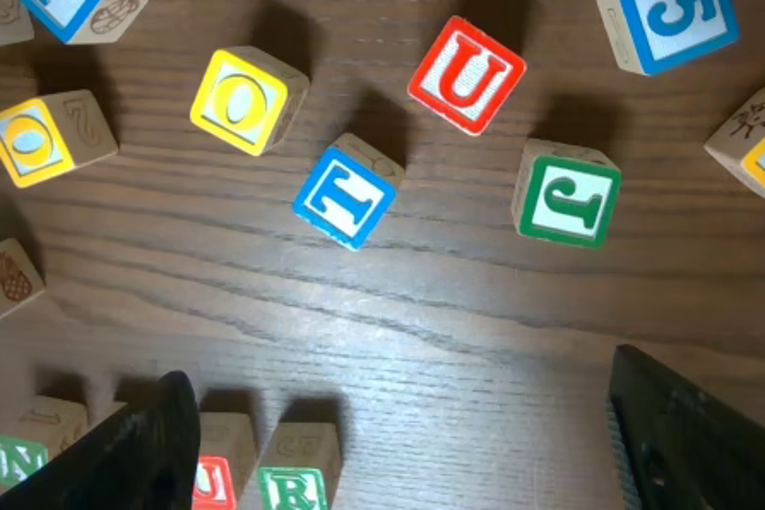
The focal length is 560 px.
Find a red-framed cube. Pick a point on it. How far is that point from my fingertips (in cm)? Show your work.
Where the fingertips would meet: pixel (383, 403), depth ≈ 9.5 cm
Red-framed cube: pixel (468, 74), depth ≈ 18.5 cm
Ahead = object depth − fingertip depth = 18.5 − 9.5 = 9.0 cm
Right of the fingertips ≈ 2.8 cm
Down from the fingertips ≈ -7.6 cm
Total distance = √(ahead² + right² + down²) = √(9.0² + 2.8² + (-7.6)²) = 12.1 cm
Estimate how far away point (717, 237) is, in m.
0.218
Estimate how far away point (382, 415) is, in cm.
26.4
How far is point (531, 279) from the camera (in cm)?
23.4
